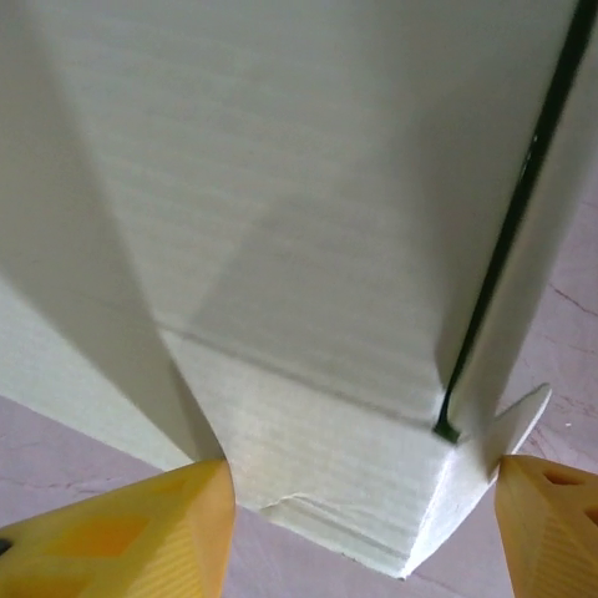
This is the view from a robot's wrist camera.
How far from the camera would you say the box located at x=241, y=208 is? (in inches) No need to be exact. approximately 3 inches
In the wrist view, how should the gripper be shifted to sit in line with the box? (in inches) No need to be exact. left: 1 inch and up: 2 inches
